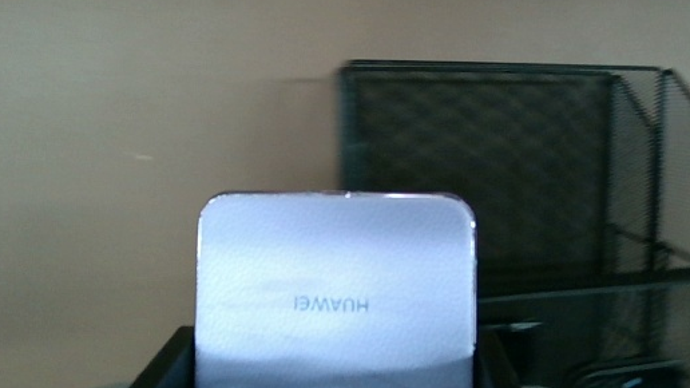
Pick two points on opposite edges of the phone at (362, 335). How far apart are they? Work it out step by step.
Physical size ≈ 7.8 cm
Endpoints: (195, 335), (475, 335)
Size in the image = 475 − 195 = 280 px
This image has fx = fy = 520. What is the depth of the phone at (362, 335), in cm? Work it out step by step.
Distance = focal length × physical size ÷ size in the image = 520 × 7.8 ÷ 280 = 14.5 cm
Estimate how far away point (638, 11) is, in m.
0.448
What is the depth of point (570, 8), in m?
0.436
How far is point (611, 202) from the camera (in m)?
0.453
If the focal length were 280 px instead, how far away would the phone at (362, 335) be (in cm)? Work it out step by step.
Distance = focal length × physical size ÷ size in the image = 280 × 7.8 ÷ 280 = 7.8 cm
